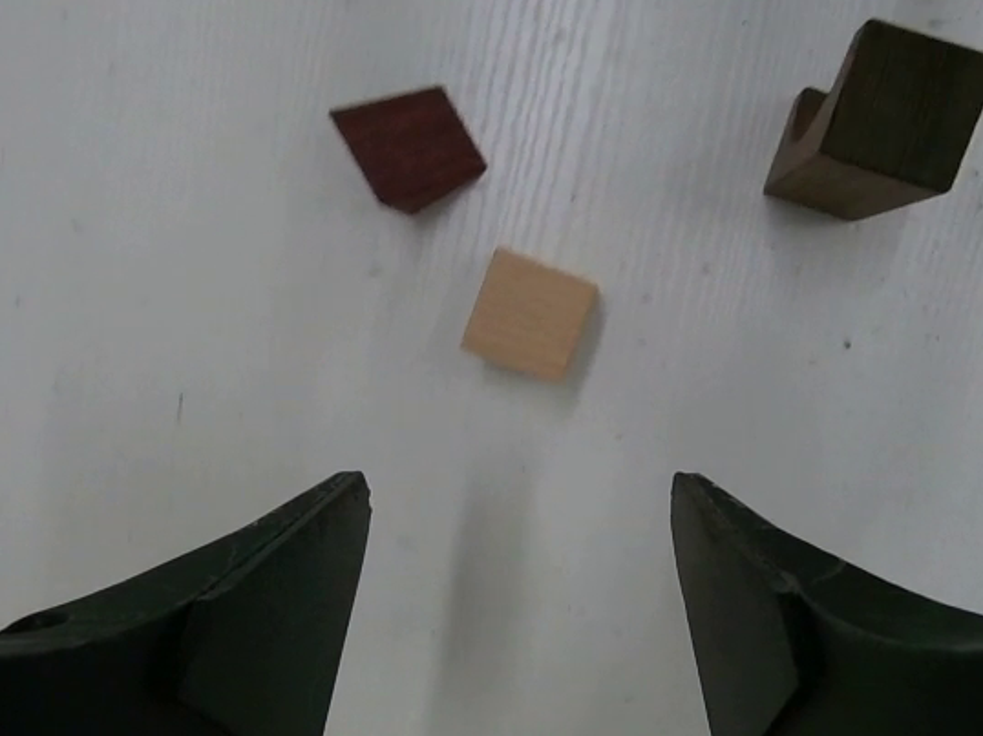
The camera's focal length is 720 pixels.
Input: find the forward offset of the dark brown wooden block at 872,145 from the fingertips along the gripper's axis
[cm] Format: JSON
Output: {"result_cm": 6}
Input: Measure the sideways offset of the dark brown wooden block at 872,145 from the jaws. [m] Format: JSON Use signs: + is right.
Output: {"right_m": 0.08}
